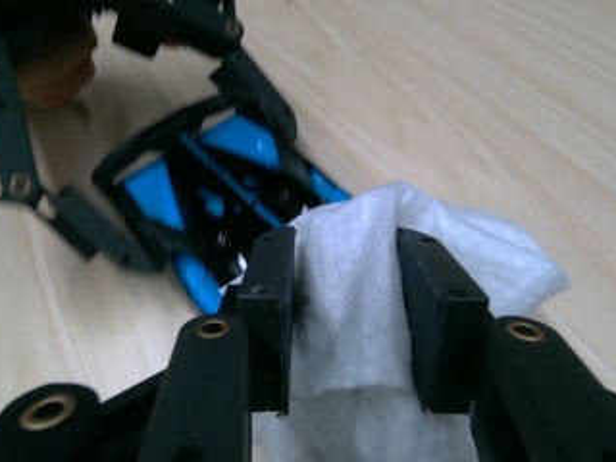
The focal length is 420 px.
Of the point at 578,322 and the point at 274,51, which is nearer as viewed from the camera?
the point at 578,322

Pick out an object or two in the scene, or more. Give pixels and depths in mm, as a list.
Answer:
- white wet wipe (357, 289): 89 mm

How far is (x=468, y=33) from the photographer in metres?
0.238

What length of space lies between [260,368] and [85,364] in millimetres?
96

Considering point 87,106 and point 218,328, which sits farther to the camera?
point 87,106

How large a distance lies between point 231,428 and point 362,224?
0.059m

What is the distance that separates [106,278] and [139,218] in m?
0.035

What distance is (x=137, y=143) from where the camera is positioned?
0.488 ft

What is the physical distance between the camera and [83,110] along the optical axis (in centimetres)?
21.5

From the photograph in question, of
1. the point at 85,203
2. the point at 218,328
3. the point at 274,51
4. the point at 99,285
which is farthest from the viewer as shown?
the point at 274,51

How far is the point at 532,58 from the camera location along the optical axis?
0.725ft

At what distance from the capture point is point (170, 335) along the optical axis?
14.1cm

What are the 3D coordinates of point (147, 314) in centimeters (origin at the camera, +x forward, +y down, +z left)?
(14.6, 2.9, 5.6)

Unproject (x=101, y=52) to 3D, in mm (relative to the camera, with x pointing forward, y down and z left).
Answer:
(247, -107, 124)

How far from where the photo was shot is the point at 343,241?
0.095 meters

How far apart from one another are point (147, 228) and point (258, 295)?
0.267 ft

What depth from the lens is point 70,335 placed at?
5.59 inches

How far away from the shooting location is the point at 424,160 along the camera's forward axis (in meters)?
0.182
